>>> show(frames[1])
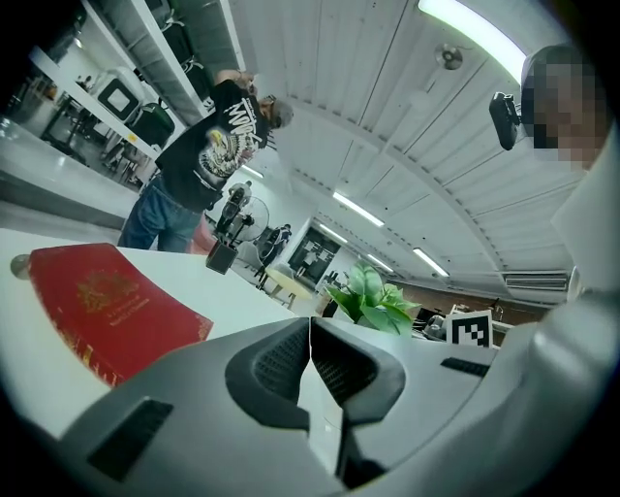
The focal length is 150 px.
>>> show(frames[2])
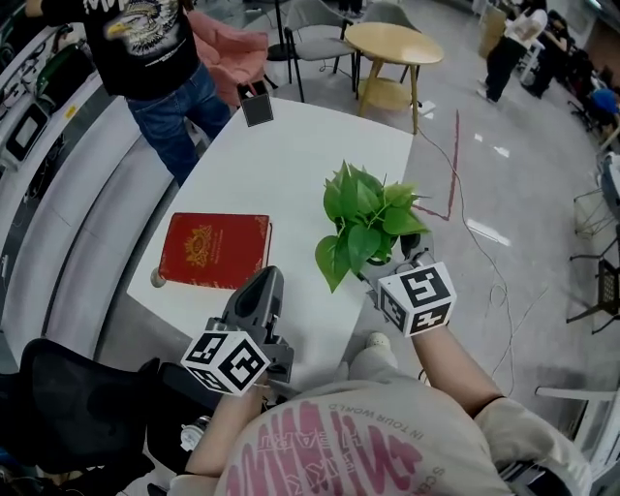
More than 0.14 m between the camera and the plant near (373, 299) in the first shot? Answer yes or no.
Yes
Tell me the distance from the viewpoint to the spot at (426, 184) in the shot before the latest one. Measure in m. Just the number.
1.72
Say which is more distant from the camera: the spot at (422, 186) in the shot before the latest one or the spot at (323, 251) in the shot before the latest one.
spot at (323, 251) in the shot before the latest one
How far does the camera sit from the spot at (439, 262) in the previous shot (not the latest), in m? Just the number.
3.34
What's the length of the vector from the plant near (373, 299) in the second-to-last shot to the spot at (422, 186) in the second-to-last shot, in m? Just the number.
2.41
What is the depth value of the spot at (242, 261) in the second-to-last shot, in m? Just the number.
1.88
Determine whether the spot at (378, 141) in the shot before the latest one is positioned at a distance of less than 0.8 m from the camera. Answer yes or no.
No
